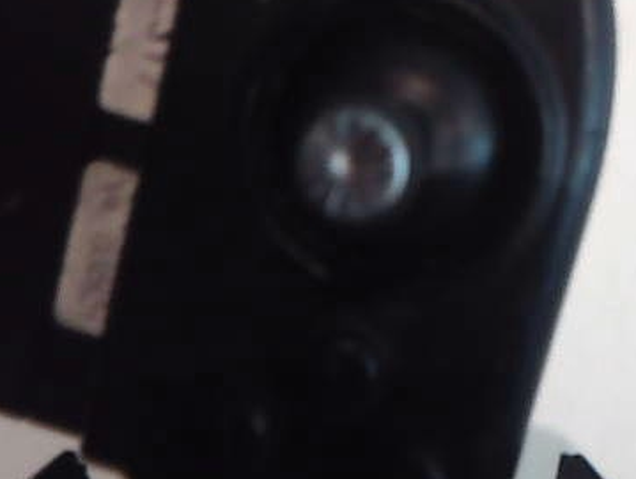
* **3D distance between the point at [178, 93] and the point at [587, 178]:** 4.0 cm
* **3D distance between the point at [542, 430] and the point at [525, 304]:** 5.3 cm
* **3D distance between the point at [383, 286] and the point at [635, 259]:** 5.1 cm
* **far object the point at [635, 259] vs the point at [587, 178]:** the point at [635, 259]
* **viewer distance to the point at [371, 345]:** 8.0 cm
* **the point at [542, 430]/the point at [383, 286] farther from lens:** the point at [542, 430]
